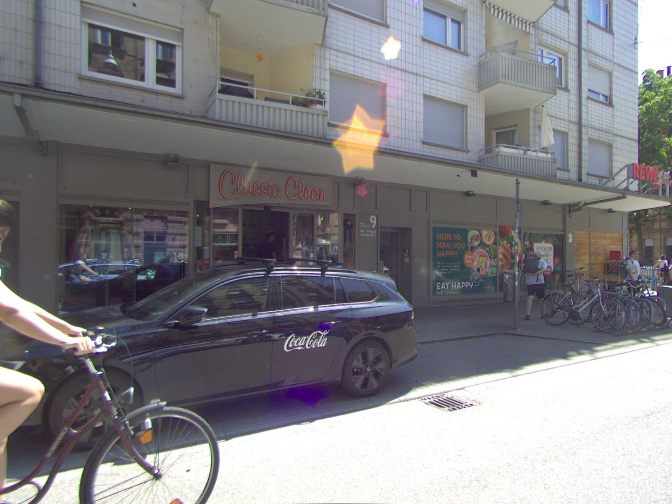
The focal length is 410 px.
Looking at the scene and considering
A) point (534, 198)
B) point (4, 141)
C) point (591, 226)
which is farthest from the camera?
point (591, 226)

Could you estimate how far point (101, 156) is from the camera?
8018 mm

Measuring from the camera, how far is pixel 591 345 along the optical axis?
24.3ft

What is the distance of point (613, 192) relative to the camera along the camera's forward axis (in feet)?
46.0

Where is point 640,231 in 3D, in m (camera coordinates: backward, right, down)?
(-42.22, 31.48, -2.03)

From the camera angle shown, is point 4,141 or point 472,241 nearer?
point 4,141

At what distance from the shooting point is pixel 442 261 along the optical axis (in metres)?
12.3

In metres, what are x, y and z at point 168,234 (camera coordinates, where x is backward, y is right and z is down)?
(-8.88, -3.57, -0.35)

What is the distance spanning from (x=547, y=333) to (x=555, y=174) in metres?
5.60

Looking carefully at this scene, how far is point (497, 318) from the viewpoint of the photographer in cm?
993

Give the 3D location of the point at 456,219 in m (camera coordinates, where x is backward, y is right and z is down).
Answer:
(-12.63, 3.71, -0.94)

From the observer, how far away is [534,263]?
34.0 ft

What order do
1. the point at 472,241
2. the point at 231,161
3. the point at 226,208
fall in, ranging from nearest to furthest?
the point at 231,161
the point at 226,208
the point at 472,241

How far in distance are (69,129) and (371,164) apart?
5.99 meters

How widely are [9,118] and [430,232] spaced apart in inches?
383

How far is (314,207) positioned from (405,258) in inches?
130

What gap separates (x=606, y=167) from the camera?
16.2 m

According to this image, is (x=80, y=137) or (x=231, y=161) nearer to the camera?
(x=80, y=137)

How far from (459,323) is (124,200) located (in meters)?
7.36

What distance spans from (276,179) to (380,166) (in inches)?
99.2

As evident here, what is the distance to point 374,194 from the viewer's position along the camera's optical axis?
1111 cm

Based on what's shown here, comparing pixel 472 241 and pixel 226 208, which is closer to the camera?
pixel 226 208

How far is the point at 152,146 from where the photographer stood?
26.7 feet
